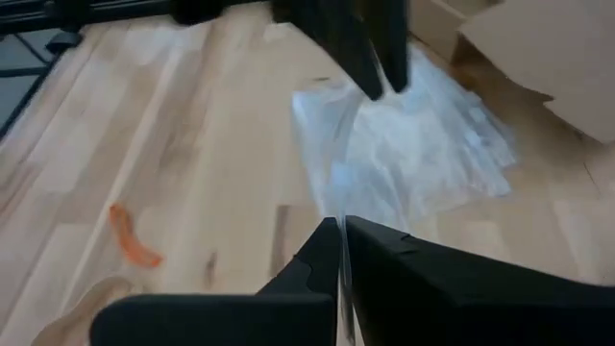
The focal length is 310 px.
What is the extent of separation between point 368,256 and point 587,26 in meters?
0.338

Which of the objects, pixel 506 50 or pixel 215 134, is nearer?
pixel 506 50

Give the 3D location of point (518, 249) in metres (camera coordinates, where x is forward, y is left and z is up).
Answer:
(0.226, -0.153, -0.055)

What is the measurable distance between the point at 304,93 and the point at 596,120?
252 mm

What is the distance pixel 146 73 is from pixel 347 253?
41.7 cm

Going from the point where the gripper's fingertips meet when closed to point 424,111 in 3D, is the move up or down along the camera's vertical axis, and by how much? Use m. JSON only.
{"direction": "up", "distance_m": 0.080}

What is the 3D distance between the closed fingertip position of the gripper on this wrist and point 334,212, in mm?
154

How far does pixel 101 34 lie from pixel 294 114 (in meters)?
0.372

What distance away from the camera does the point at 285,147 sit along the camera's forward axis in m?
0.307

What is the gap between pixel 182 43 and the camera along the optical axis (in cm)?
42.8

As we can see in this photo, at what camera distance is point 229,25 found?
1.424 ft

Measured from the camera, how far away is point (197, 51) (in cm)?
41.4

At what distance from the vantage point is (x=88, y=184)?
32.1cm

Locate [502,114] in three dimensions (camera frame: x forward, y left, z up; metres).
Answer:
(0.288, -0.180, 0.056)

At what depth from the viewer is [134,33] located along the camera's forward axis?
0.462m

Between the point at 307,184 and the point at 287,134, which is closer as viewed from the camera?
the point at 307,184

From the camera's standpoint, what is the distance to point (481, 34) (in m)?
0.262

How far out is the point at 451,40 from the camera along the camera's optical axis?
1.032 feet

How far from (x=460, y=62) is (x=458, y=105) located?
0.063 metres

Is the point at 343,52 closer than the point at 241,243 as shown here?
Yes

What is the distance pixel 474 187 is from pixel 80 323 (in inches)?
13.25

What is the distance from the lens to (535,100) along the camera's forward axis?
0.954ft

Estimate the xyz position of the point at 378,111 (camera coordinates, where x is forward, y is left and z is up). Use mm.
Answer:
(311, -69, 64)

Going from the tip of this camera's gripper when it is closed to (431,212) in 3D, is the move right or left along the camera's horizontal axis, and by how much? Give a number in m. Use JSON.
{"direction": "right", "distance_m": 0.088}

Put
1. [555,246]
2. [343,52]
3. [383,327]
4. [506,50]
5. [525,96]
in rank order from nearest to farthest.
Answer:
[383,327] → [343,52] → [555,246] → [506,50] → [525,96]

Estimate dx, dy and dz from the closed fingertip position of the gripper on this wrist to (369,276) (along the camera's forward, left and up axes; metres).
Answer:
(-0.036, -0.004, -0.005)

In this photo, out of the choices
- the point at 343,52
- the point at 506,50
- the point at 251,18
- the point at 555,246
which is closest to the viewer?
the point at 343,52
